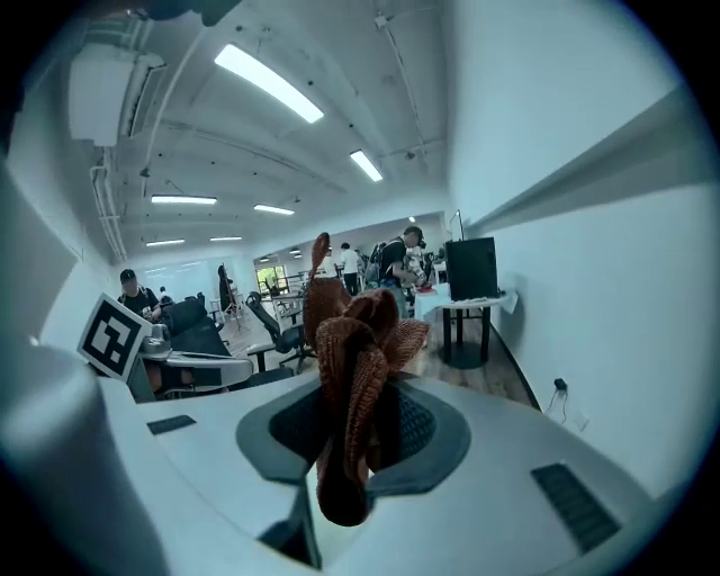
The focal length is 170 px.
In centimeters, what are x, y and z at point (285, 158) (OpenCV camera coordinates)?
(-143.6, -249.9, 276.9)

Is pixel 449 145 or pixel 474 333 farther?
pixel 449 145

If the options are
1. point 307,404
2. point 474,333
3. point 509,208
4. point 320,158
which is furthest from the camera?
point 320,158

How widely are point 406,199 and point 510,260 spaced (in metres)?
3.614

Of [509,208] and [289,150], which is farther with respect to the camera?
[289,150]

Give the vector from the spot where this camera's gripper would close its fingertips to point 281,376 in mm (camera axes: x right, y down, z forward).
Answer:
(-584, 669, 1060)

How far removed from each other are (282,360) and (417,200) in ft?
15.513

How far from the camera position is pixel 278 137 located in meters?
2.175

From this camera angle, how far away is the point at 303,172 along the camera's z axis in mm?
3461

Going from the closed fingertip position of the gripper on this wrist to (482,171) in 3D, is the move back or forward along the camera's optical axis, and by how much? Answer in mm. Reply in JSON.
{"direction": "forward", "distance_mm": 1223}

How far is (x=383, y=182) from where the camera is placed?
14.398ft

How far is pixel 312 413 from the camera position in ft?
0.235

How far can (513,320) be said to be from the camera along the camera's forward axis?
132.2 centimetres

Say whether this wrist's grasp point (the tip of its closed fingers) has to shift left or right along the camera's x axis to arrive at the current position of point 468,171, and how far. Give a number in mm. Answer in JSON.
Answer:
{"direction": "right", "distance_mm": 1473}

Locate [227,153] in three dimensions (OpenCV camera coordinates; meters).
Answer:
(-2.426, -2.440, 2.233)

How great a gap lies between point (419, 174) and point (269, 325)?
4891 mm

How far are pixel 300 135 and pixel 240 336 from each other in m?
4.225

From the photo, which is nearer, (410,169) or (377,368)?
(377,368)

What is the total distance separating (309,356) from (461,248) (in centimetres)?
210.6

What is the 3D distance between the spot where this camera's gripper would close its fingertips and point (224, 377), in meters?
0.148

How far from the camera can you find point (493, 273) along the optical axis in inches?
44.63

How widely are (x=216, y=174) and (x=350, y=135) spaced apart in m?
3.006

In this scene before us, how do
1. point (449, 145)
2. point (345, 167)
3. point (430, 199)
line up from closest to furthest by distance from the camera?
point (449, 145), point (345, 167), point (430, 199)

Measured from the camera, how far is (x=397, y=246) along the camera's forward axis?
173.1 centimetres

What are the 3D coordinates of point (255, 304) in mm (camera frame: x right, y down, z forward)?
(-1171, 236, 1782)

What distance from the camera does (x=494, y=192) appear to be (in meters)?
1.185

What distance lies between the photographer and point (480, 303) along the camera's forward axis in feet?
3.774
